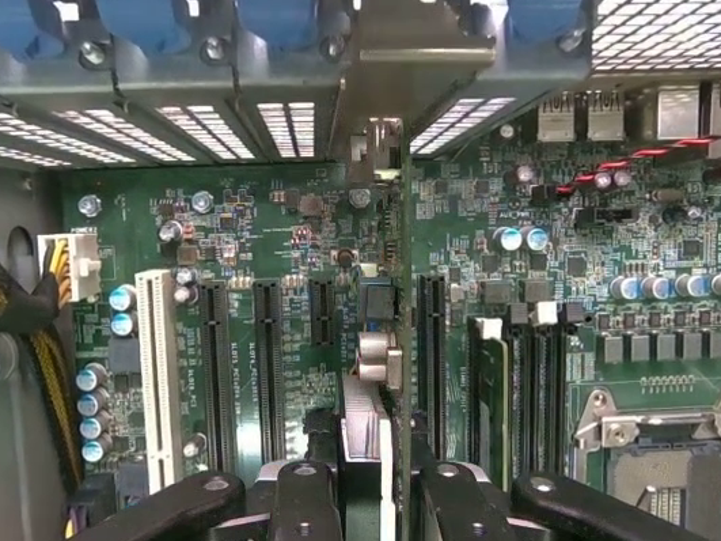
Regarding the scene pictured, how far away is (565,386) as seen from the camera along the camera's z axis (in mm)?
211

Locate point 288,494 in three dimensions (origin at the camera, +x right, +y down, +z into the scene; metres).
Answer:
(-0.013, 0.041, 0.097)

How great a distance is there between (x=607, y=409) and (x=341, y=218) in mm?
130

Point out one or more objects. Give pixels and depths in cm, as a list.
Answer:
- thin flat black gpu card (402, 350): 12.6 cm
- silver processor socket (668, 472): 21.9 cm

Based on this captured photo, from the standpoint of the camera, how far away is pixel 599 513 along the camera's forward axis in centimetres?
9.4

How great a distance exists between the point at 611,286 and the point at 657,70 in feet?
0.27

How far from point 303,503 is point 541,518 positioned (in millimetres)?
43

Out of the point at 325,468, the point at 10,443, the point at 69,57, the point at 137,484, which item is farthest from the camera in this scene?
the point at 137,484

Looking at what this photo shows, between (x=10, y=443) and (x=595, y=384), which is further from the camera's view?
(x=595, y=384)

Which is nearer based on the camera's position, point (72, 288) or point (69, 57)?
point (69, 57)

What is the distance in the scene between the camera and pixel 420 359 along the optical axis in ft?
0.68

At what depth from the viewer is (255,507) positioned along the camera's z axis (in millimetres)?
101

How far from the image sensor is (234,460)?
0.20 m

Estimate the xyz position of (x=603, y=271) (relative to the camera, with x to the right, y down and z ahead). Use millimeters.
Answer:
(95, 0, 212)

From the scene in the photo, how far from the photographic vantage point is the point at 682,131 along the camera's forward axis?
0.18m

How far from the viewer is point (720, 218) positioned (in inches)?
8.45

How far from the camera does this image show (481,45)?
0.09 m

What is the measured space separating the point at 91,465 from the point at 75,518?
0.03m
